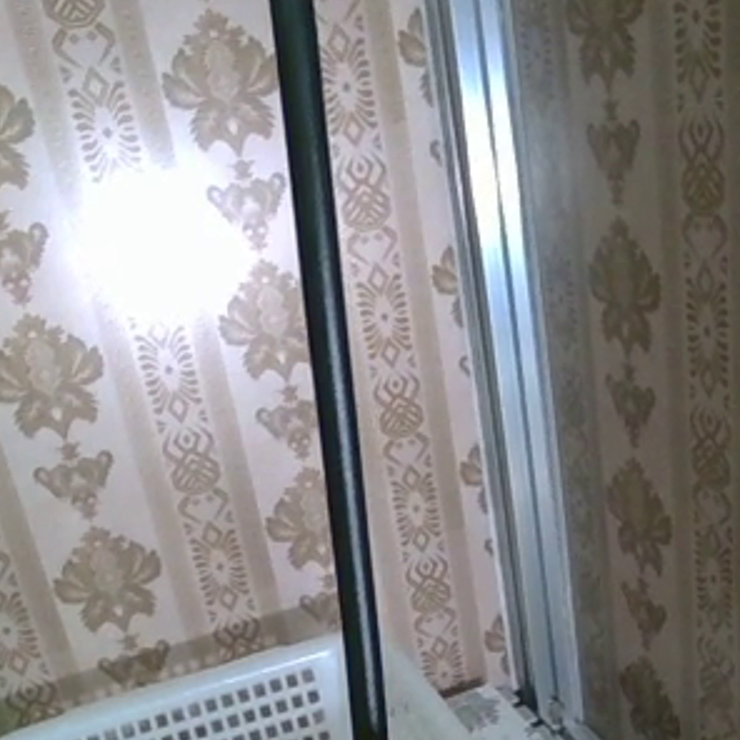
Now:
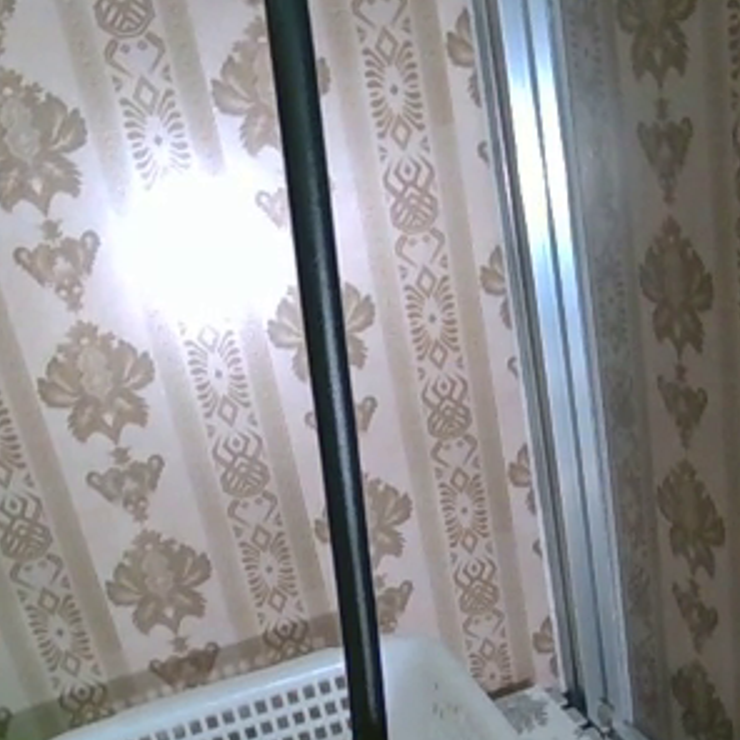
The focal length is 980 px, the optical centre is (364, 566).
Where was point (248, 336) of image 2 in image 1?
[199, 332]
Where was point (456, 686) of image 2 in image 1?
[408, 684]
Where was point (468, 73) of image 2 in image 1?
[421, 72]
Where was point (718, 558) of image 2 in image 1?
[665, 556]
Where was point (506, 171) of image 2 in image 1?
[458, 170]
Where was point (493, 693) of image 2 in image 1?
[445, 692]
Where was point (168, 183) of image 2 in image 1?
[118, 176]
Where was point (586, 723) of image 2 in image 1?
[536, 721]
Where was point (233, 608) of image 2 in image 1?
[184, 606]
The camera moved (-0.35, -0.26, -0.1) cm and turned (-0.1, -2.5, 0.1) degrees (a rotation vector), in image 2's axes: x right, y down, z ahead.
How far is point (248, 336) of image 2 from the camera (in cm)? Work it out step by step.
Match in image 1: (199, 332)
Lens distortion: small
Without the rotation = (199, 332) rotated by (0.1, 2.5, -0.1) degrees = (242, 332)
Disparity in x = 242 − 248 = -6 px, too small to triangulate
Estimated depth ≈ 59.7 cm
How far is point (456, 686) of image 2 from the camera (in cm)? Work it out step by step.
Match in image 1: (408, 684)
Lens distortion: small
Without the rotation = (408, 684) rotated by (0.1, 2.5, -0.1) degrees = (451, 682)
Disparity in x = 451 − 456 = -5 px, too small to triangulate
Estimated depth ≈ 55.3 cm
